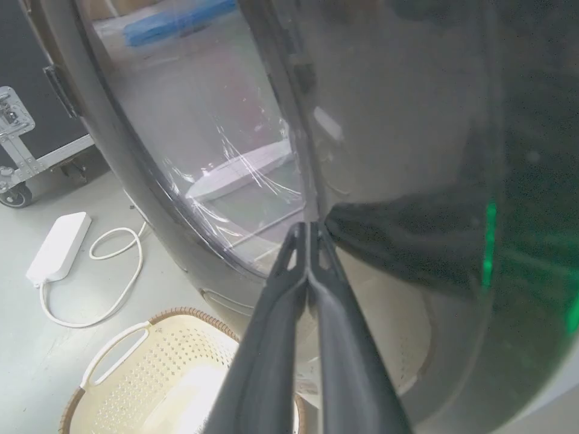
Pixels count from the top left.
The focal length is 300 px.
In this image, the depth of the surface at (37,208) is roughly 40.3 inches.
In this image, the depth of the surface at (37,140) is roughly 34.7 inches.
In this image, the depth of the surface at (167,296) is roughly 27.2 inches.
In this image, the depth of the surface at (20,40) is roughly 30.0 inches.
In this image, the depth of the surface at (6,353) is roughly 24.9 inches.
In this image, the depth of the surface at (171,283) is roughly 28.3 inches.
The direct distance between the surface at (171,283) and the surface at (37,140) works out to 25.0 inches.
